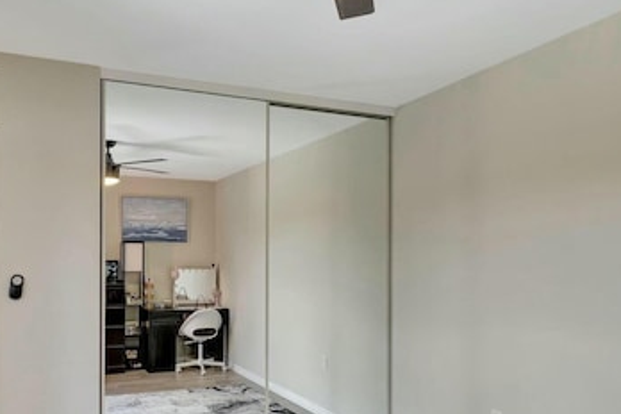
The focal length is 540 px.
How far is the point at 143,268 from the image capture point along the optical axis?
140 inches

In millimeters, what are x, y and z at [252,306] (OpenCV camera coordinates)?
(-442, 743, 3988)

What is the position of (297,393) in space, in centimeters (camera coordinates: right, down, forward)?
(-11, 147, 418)

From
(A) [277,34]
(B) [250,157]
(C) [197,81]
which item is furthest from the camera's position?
(B) [250,157]

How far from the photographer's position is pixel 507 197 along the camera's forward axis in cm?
317

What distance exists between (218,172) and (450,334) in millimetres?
1986

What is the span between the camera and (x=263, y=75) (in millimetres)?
3354

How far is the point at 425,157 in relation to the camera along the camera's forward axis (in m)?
3.78

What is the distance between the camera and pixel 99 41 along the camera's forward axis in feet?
8.94

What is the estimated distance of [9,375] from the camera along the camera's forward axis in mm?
2678

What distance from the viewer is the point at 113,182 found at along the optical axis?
3.27 metres

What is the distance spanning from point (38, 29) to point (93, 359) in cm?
176

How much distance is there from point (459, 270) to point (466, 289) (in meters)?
0.13

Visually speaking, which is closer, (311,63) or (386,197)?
(311,63)

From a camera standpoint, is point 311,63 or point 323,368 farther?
point 323,368

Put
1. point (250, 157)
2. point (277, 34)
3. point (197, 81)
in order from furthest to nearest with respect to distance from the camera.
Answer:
point (250, 157)
point (197, 81)
point (277, 34)

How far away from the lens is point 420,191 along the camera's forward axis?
3.80 metres

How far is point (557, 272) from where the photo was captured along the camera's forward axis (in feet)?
9.43

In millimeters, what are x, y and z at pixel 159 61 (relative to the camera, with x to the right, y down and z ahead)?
(-855, -812, 3032)

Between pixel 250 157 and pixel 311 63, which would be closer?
pixel 311 63

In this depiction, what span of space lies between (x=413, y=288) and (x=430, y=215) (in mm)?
522

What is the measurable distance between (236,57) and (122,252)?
4.64ft

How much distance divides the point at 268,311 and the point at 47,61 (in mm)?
2209
